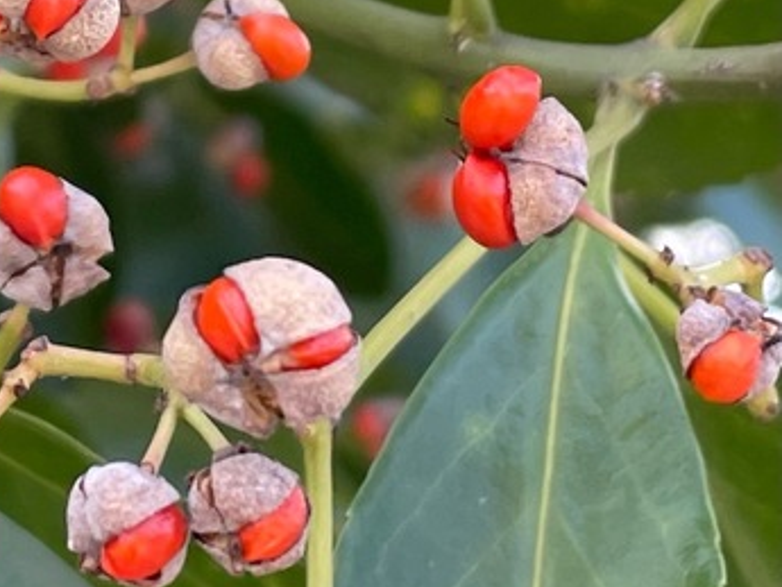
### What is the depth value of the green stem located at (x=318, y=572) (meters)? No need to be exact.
About 0.16 meters

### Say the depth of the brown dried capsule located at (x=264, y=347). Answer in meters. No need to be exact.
About 0.15 meters

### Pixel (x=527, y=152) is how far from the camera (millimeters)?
About 161 millimeters

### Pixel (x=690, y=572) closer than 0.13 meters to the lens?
No

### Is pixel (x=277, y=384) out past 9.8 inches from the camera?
No

